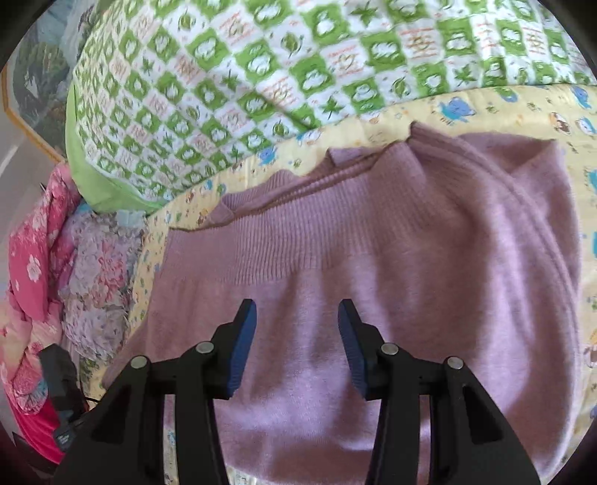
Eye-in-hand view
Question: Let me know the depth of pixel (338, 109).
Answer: 21.7 cm, roughly.

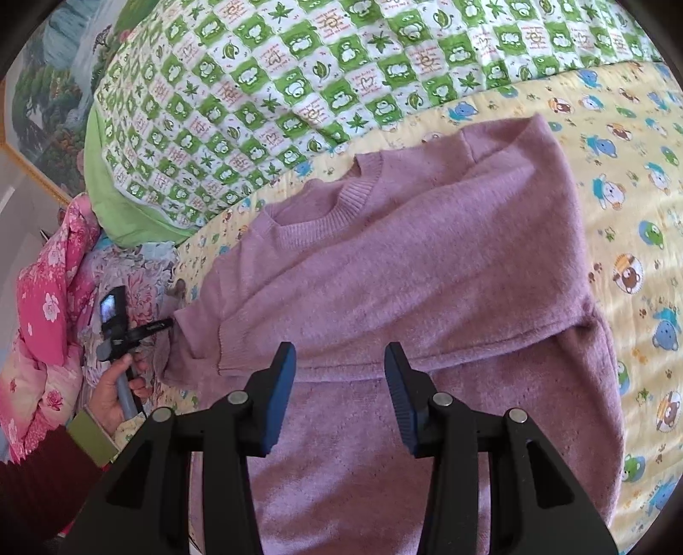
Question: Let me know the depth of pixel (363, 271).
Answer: 23.6 cm, roughly.

